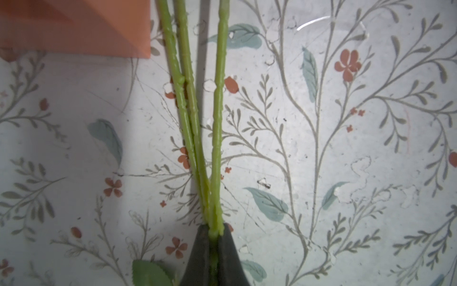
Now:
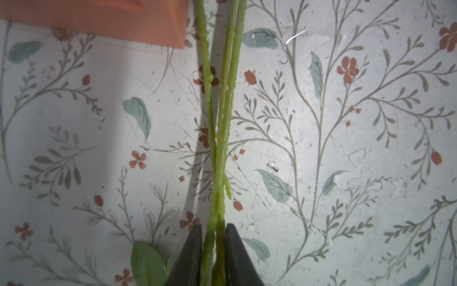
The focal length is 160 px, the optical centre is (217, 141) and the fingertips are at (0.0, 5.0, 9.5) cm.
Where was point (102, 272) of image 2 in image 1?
out of view
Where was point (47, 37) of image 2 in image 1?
out of view
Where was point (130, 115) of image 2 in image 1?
[98, 139]
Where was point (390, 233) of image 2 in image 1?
[400, 244]
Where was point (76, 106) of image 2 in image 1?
[38, 134]
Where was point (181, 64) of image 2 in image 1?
[148, 77]
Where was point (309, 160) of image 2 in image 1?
[305, 173]
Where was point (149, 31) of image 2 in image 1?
[98, 43]
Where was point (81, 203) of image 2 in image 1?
[59, 236]
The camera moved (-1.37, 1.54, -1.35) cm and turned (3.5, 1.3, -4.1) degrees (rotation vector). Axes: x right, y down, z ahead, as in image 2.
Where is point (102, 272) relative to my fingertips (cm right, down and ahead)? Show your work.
Match in image 1: out of view, so can't triangulate
Estimated depth ≈ 11.4 cm
Right of the camera ≈ -8.2 cm
Down from the camera ≈ 8.8 cm
Offset = (right, down, depth) − fingertips = (-8.2, 8.8, 11.4) − (0.0, 5.0, 9.5) = (-8.2, 3.8, 1.9) cm
Between the fingers? no
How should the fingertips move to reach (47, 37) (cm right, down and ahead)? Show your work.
Match in image 1: out of view, so can't triangulate
Estimated depth ≈ 9.6 cm
Right of the camera ≈ -10.3 cm
Down from the camera ≈ -5.9 cm
Offset = (right, down, depth) − fingertips = (-10.3, -5.9, 9.6) − (0.0, 5.0, 9.5) = (-10.3, -10.9, 0.1) cm
Between the fingers? no
